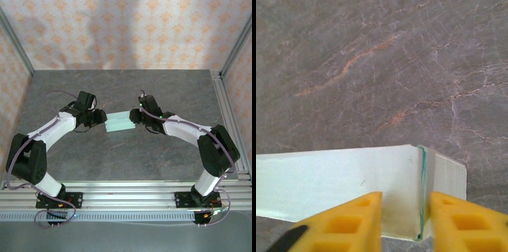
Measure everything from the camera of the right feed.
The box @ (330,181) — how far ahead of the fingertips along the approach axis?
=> It's 0.6 in.
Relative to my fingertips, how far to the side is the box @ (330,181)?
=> Probably 1.6 in to the left.
